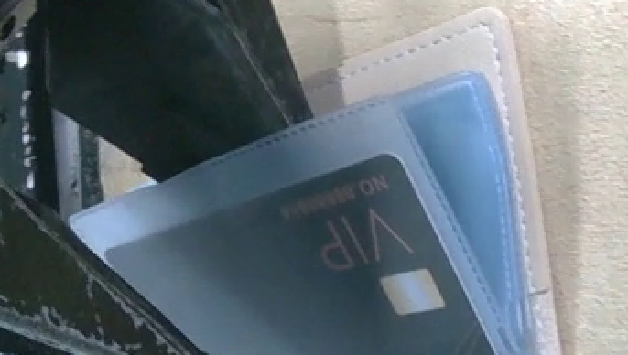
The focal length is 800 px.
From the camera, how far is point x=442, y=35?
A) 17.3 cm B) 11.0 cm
A
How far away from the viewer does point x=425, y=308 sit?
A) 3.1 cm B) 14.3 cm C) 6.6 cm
B
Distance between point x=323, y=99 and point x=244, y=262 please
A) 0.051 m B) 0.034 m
A
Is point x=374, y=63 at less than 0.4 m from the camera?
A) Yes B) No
A
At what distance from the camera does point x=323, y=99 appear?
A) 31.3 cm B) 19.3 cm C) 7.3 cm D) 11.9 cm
B
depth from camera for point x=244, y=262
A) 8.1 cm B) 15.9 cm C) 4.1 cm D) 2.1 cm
B
